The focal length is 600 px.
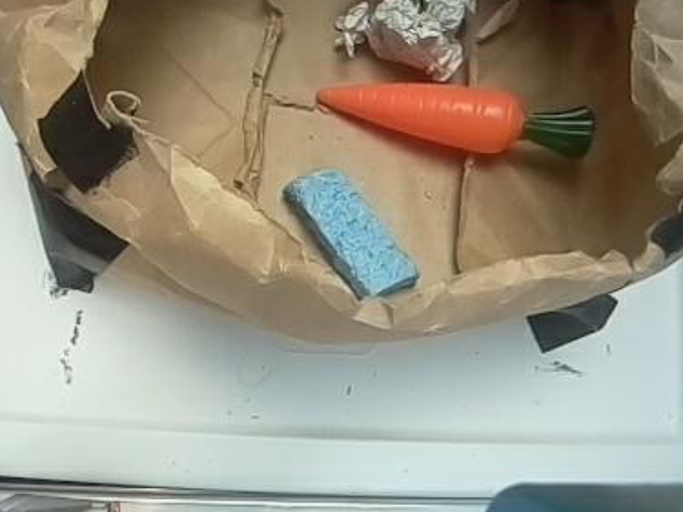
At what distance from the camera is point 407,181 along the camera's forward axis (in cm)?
30.8

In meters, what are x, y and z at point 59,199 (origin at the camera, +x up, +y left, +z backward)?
(0.020, 0.093, -0.191)

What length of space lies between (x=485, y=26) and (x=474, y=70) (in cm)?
2.0

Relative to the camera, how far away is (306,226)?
290 mm

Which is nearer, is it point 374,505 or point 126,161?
point 126,161

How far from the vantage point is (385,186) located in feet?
1.004

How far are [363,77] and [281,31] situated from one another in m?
0.047

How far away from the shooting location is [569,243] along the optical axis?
309 mm

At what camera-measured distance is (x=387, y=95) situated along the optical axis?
298 millimetres

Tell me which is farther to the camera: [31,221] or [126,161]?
[31,221]

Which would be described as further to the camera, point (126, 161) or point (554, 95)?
point (554, 95)

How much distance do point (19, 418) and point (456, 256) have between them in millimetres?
224

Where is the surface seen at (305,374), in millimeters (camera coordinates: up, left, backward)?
(-55, 16, -283)

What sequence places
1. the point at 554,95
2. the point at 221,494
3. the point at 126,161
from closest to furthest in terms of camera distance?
the point at 126,161 → the point at 221,494 → the point at 554,95

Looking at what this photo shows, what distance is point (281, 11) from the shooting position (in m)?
0.309

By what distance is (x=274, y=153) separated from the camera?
300mm

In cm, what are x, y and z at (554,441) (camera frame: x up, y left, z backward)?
(-8.8, -10.3, -29.6)

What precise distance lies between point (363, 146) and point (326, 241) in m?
0.058

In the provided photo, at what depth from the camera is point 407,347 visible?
11.54 inches

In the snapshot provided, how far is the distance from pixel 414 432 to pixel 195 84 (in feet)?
0.654

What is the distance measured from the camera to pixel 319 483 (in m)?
0.274

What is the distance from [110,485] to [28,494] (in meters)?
0.039

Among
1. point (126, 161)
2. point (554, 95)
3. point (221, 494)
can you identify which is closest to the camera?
point (126, 161)
